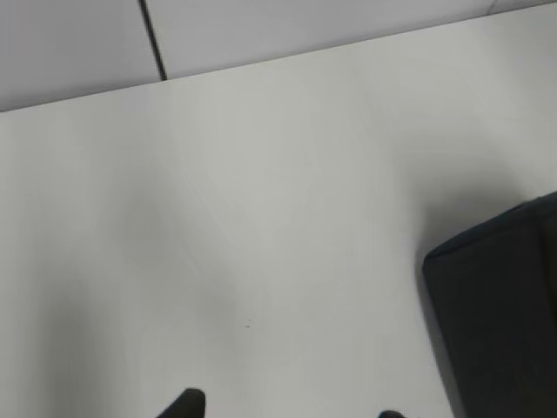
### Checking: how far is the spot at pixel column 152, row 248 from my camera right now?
408 mm.

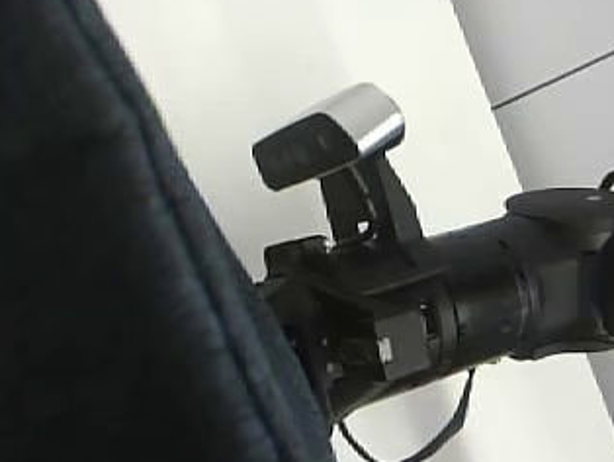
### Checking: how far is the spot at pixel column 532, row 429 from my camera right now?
678 mm.

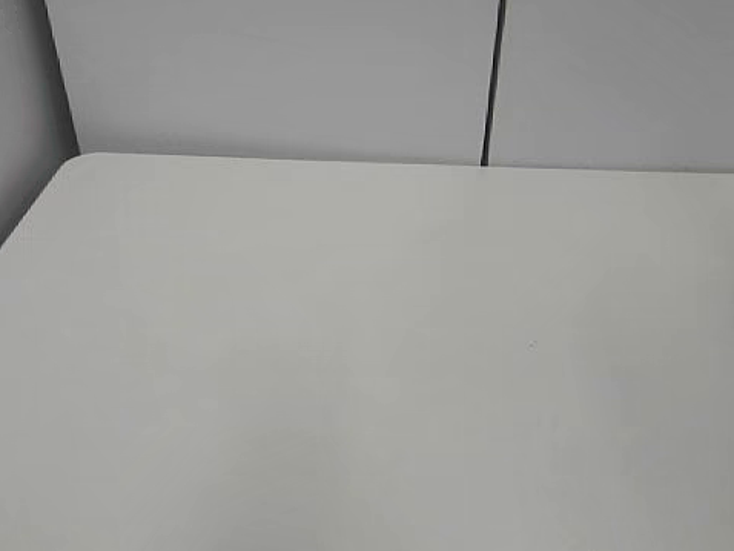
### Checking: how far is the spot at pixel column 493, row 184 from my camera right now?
708 mm.

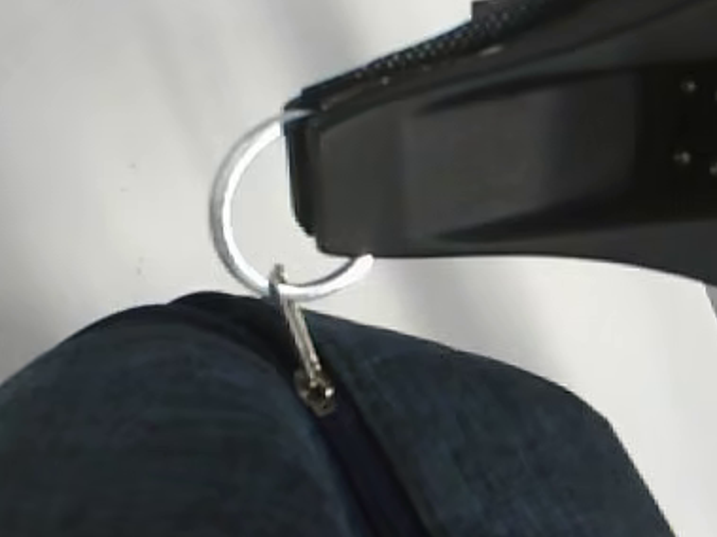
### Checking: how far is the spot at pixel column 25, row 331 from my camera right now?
299 mm.

